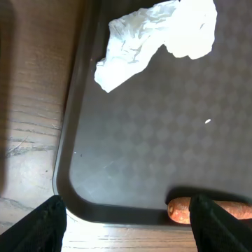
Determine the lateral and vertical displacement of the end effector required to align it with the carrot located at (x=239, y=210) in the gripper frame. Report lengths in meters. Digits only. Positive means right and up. [+0.129, -0.126]
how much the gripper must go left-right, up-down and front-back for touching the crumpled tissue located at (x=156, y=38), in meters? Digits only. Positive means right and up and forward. [+0.025, +0.055, +0.125]
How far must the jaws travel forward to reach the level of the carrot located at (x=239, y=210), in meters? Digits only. 0.118
